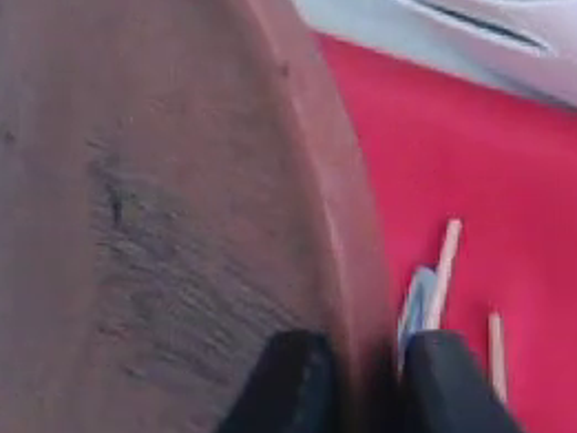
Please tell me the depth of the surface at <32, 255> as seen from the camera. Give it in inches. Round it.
roughly 7 inches
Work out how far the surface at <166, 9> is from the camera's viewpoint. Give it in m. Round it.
roughly 0.14 meters
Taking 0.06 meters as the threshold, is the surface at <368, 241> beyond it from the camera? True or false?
true
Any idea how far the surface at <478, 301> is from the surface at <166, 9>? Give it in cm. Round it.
roughly 30 centimeters
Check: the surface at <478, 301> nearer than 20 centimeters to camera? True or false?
false
